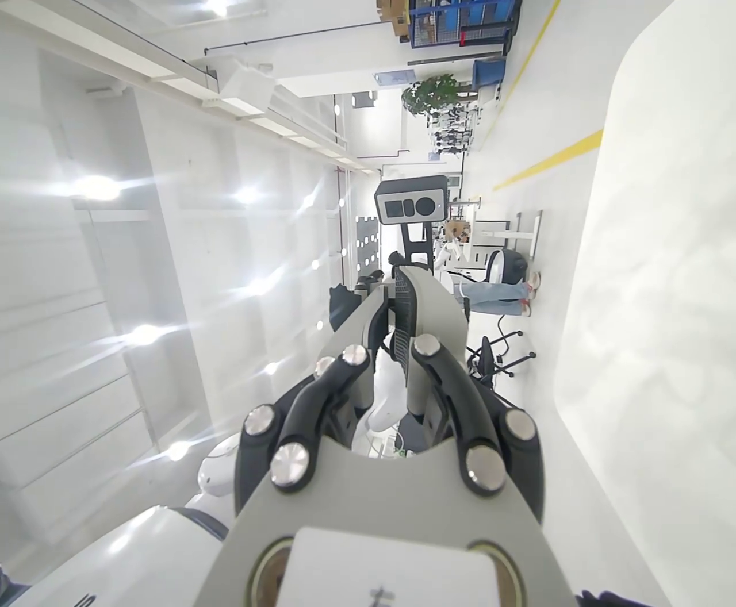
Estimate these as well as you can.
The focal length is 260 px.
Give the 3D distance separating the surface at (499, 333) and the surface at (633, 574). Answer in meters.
2.36 m

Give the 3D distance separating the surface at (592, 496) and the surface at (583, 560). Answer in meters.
0.42 m

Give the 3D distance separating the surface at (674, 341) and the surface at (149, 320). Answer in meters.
5.09 m

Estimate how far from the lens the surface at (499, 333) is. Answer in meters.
3.36 m

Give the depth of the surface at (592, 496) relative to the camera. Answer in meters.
1.43 m

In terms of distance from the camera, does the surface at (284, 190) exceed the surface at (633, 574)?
yep

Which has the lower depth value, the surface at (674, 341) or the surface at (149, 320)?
the surface at (674, 341)

